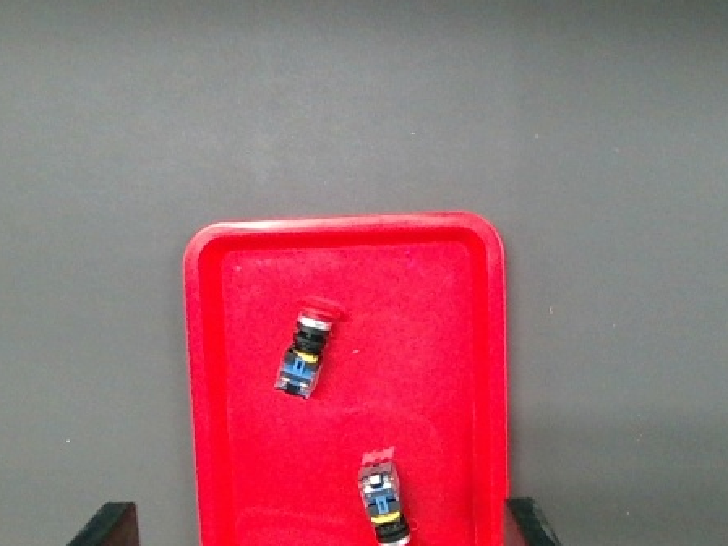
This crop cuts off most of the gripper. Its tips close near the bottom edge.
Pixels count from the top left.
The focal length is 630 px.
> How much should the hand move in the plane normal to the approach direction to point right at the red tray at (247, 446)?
left 0.094 metres and down 0.099 metres
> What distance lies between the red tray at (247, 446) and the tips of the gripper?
0.414 metres
